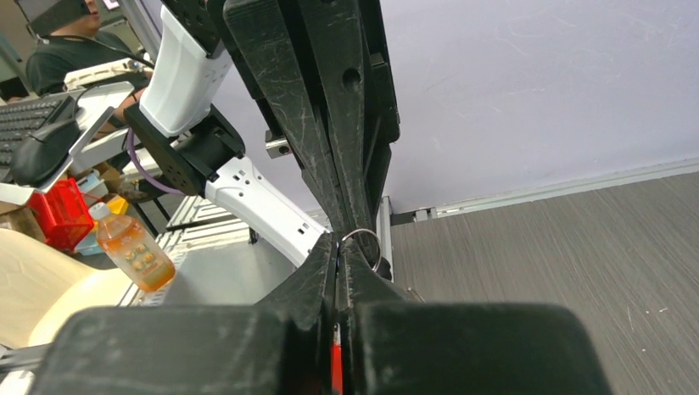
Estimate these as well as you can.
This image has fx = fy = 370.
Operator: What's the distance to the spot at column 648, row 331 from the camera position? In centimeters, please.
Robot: 43.8 centimeters
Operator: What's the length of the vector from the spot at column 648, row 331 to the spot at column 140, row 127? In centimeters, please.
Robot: 64.2 centimeters
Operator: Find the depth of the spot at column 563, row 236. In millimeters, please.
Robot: 581 millimeters
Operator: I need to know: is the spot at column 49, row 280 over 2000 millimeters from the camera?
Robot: No
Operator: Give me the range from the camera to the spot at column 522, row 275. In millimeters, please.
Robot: 546 millimeters
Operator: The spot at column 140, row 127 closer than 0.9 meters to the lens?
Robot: Yes
